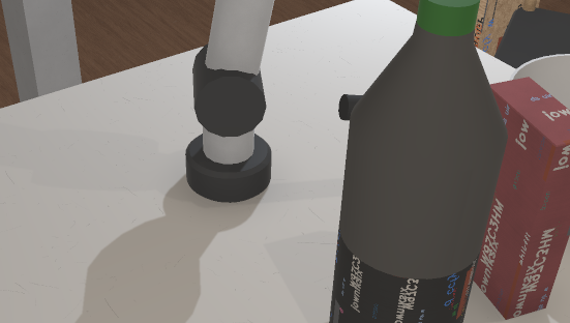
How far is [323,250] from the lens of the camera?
0.73 metres

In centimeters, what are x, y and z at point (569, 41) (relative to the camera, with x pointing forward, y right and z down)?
(181.6, 61.3, -25.7)

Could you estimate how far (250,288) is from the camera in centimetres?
68.7

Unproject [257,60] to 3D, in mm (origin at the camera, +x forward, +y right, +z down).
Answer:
(717, -24, -86)

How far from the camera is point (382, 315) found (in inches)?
19.76

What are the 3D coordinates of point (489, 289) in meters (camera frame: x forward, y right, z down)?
(0.681, 0.168, 0.105)

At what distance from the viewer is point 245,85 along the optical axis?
709mm

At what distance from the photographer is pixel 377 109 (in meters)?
0.45

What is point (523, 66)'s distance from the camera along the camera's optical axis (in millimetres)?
813

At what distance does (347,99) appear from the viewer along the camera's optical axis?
0.70 metres

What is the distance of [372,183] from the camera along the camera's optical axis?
1.496 feet

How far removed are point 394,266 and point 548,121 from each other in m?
0.19

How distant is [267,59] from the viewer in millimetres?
1001
